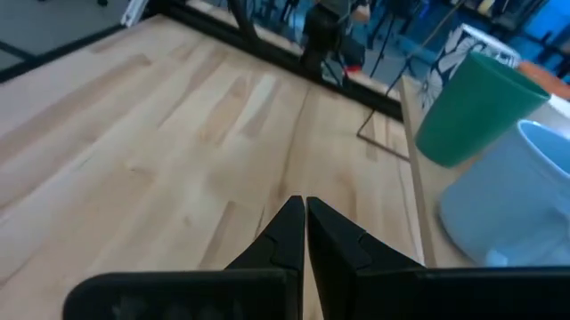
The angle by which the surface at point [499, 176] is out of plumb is 4°.
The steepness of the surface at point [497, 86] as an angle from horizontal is 86°.
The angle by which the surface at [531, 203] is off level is 88°.
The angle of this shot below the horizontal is 40°.
